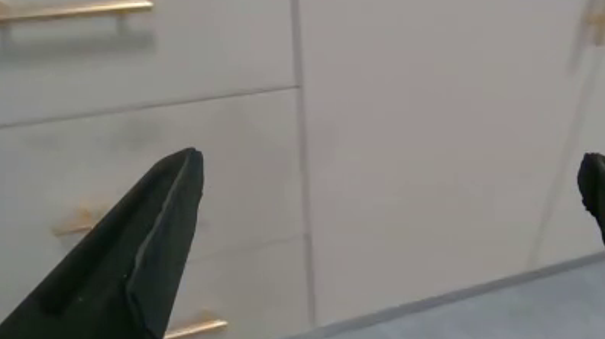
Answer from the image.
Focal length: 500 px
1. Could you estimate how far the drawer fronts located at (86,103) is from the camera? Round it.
It's roughly 53cm from the lens.
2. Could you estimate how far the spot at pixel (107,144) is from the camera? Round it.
It's roughly 56cm from the lens.
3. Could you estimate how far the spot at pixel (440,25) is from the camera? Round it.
It's roughly 58cm from the lens.
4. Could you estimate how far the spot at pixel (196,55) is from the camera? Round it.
It's roughly 53cm from the lens.
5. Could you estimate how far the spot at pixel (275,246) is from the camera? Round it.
It's roughly 73cm from the lens.
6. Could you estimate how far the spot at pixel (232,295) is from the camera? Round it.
It's roughly 77cm from the lens.
